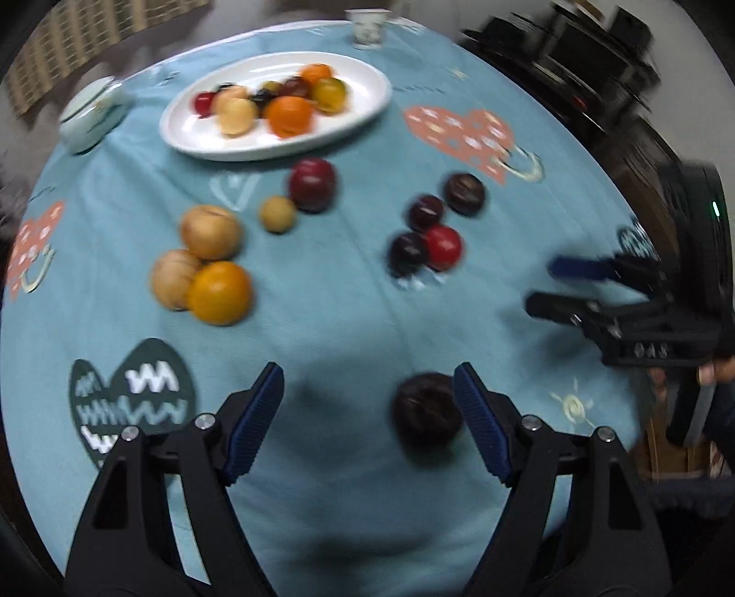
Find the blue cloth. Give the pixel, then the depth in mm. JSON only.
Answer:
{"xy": [331, 312], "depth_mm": 179}

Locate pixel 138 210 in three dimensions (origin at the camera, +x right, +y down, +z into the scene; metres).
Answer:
(-0.211, -0.075, 0.189)

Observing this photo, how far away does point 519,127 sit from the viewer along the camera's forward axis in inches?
11.97

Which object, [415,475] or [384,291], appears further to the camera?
[384,291]

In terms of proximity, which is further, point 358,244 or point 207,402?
point 358,244

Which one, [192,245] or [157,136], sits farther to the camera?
[157,136]

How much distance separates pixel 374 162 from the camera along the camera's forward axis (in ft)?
0.77

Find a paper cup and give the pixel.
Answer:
(367,29)

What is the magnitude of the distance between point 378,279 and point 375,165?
113mm

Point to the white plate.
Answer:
(252, 145)

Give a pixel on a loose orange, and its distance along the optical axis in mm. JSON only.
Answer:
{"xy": [219, 292], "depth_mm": 146}

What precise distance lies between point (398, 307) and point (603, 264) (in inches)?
6.73

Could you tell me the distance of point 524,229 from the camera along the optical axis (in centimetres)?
23.2

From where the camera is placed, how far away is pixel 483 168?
25.6 centimetres

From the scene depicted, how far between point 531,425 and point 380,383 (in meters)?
0.11

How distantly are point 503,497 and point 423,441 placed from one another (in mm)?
83

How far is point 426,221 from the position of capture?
0.652 feet

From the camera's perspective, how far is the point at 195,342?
157mm

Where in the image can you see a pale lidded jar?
[90, 115]

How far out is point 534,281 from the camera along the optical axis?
0.21 meters

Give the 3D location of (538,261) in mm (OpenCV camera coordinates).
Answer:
(152, -27, 219)

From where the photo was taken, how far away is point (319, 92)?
22.9 centimetres

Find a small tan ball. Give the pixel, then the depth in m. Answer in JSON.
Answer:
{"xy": [276, 213], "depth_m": 0.183}
